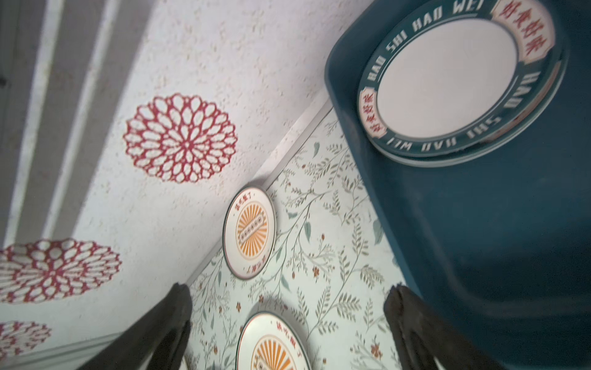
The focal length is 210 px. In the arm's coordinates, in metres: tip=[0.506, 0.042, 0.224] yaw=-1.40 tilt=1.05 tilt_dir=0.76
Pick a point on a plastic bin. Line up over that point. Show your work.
Plastic bin: pixel (487, 222)
Where the gripper would land: (416, 273)
Error right in the image ≈ 0.071 m
Error up in the image ≈ 0.045 m
Image right, in the arm's axes = (cos(yaw), sin(yaw)) = (cos(-1.40), sin(-1.40)) = (0.170, -0.985)
Image up, in the arm's axes = (-sin(yaw), cos(yaw)) = (0.985, 0.170)
Move = error right × image right + error up × image up = 0.071 × (0.170, -0.985) + 0.045 × (0.985, 0.170) = (0.056, -0.062) m
New position = tip + move = (0.506, 0.042) + (0.056, -0.062) = (0.562, -0.020) m
Length of the move = √(0.056² + (-0.062)²) = 0.084 m
Lined up before the move (within 0.02 m)? 0.084 ≥ 0.02, so no
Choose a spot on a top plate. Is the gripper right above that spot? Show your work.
Top plate: pixel (458, 68)
Where the gripper would land: (416, 273)
Error right in the image ≈ 0.084 m
Error up in the image ≈ 0.203 m
Image right, in the arm's axes = (cos(yaw), sin(yaw)) = (cos(-1.40), sin(-1.40)) = (0.170, -0.985)
Image up, in the arm's axes = (-sin(yaw), cos(yaw)) = (0.985, 0.170)
Move = error right × image right + error up × image up = 0.084 × (0.170, -0.985) + 0.203 × (0.985, 0.170) = (0.214, -0.048) m
New position = tip + move = (0.506, 0.042) + (0.214, -0.048) = (0.720, -0.006) m
Length of the move = √(0.214² + (-0.048)²) = 0.219 m
Lined up (within 0.02 m)? 0.219 ≥ 0.02, so no
